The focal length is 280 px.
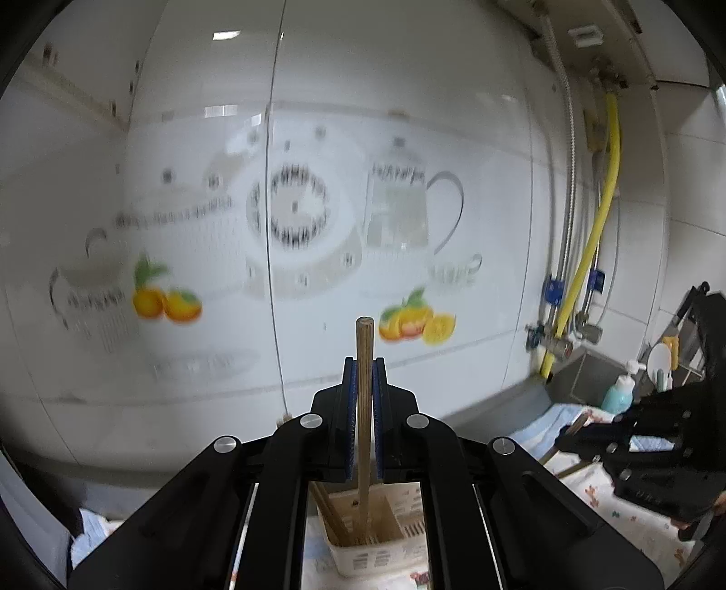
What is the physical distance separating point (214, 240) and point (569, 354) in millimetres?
473

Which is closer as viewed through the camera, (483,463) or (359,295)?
(483,463)

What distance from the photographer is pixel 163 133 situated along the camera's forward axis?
0.148m

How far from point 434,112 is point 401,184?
0.090 meters

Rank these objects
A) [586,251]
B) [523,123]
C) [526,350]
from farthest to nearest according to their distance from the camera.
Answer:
[526,350], [586,251], [523,123]

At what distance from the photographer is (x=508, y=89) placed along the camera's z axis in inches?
10.21

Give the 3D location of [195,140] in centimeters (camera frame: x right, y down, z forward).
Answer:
(-13.2, -11.9, 16.3)

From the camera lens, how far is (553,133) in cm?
31.1

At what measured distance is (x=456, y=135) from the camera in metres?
0.249

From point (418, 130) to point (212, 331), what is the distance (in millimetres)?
261

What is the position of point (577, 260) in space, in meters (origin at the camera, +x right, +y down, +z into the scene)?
(0.381, -0.060, 0.396)

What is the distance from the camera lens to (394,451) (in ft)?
0.225

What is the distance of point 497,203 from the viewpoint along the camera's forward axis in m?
0.294

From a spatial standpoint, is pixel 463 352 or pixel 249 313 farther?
pixel 463 352

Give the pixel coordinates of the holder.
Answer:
[377,540]

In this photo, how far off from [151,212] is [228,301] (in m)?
0.100

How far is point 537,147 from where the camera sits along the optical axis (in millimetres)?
303

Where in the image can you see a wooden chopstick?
(363, 409)

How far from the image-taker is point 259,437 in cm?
25.6
